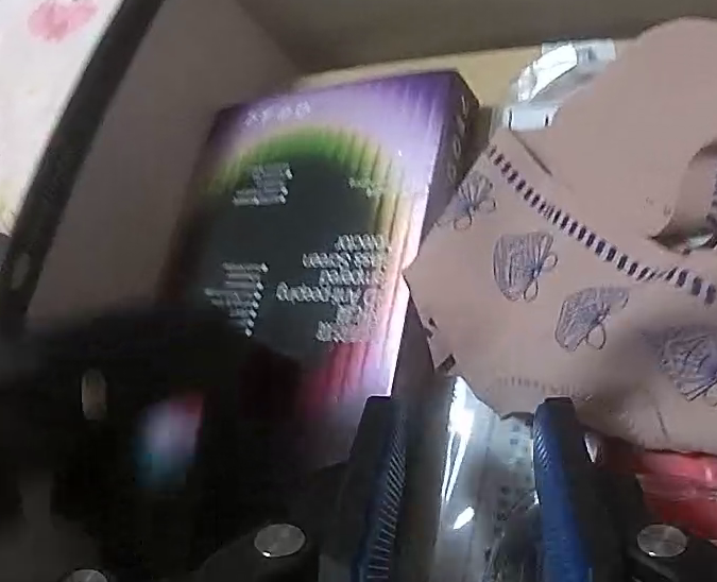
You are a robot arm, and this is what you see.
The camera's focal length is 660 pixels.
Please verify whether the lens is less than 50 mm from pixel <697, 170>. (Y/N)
N

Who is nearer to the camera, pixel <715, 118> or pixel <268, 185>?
Pixel <715, 118>

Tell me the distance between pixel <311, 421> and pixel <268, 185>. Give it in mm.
78 mm

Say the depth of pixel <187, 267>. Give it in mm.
212 mm

